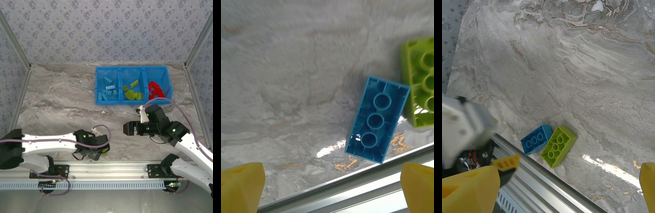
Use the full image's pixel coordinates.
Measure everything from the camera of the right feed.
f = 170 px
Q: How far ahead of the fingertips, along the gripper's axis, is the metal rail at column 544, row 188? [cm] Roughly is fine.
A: For the fingertips to be even with the metal rail at column 544, row 188, the arm must advance 15 cm.
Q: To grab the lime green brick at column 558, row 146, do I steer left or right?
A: Measured against the claw, the lime green brick at column 558, row 146 lies left.
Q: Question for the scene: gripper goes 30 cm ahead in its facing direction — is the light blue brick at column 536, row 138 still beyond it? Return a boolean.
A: false
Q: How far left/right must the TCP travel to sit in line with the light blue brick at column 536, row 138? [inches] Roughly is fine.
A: Centering the tool tip on the light blue brick at column 536, row 138 calls for a sideways translation of 2 in to the left.
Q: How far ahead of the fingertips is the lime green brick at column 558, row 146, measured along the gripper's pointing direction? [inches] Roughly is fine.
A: The approach-axis offset between the TCP and the lime green brick at column 558, row 146 is 6 in.
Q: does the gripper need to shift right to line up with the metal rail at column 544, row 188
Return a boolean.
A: false
